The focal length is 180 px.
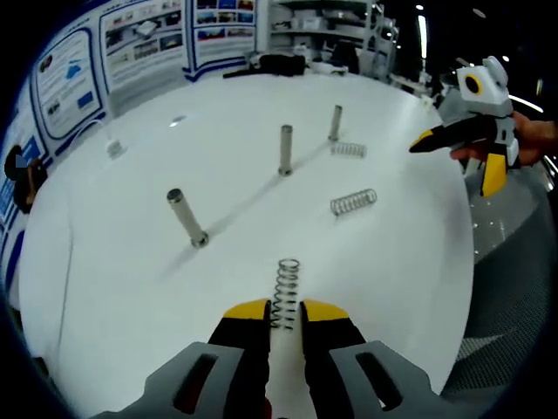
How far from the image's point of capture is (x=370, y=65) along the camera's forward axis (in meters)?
1.78

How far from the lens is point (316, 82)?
0.62m

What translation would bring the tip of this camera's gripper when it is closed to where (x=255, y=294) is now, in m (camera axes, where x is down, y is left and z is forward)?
(0.000, 0.023, 0.009)

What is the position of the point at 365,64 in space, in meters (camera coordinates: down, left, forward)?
(-1.946, -1.088, 1.635)

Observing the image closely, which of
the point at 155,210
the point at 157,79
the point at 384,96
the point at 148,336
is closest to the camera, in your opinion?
the point at 148,336

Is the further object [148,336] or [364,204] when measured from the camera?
[364,204]

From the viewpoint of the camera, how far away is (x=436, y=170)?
0.804 ft

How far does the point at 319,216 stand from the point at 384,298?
0.310ft

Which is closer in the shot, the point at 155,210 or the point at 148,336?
the point at 148,336

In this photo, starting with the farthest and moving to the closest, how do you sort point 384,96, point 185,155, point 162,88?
point 162,88, point 384,96, point 185,155

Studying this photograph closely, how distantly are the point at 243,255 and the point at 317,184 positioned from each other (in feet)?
0.36

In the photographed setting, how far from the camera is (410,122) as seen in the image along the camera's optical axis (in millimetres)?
407

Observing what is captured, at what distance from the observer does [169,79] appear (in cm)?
124.0

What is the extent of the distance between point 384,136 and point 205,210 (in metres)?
0.34

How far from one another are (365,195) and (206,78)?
2.39 m

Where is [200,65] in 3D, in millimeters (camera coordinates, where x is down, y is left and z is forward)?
(-1702, 949, 1466)

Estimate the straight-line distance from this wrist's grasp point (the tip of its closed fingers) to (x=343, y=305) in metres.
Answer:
0.04

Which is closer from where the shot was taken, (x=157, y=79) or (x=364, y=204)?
(x=364, y=204)

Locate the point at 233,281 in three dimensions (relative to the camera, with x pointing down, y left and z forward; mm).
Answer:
(52, 37, 131)

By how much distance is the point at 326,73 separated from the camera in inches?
33.13

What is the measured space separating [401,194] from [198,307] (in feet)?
0.81

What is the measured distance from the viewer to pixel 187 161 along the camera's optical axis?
229 mm

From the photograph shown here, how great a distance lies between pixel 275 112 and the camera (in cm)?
34.4

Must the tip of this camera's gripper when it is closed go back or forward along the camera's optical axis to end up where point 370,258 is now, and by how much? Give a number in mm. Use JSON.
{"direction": "forward", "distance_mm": 28}

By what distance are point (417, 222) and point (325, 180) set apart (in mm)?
120

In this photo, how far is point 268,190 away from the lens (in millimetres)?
193

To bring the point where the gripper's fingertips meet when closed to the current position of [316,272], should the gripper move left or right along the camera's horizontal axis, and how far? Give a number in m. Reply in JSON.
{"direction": "right", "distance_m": 0.023}
